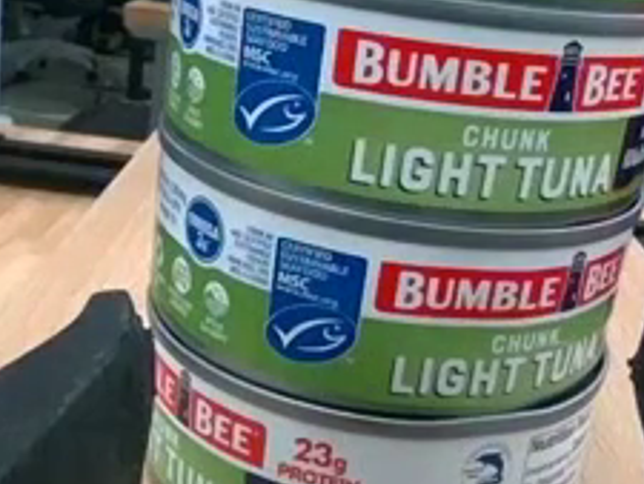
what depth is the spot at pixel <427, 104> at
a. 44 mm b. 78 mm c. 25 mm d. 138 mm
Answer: d
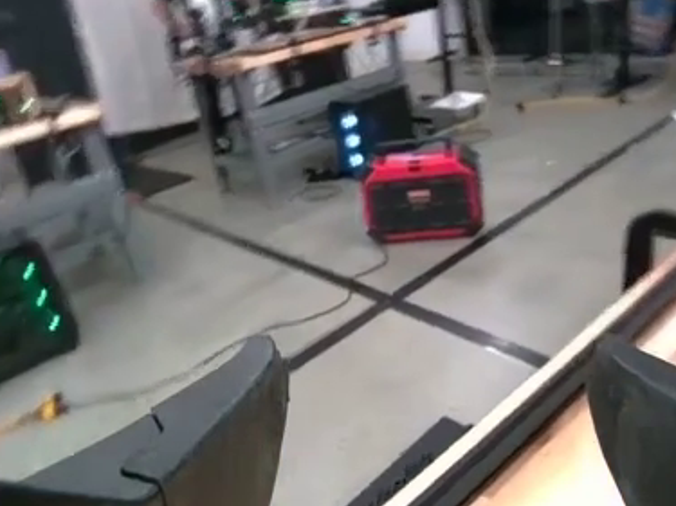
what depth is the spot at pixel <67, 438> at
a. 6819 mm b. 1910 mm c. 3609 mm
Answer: b
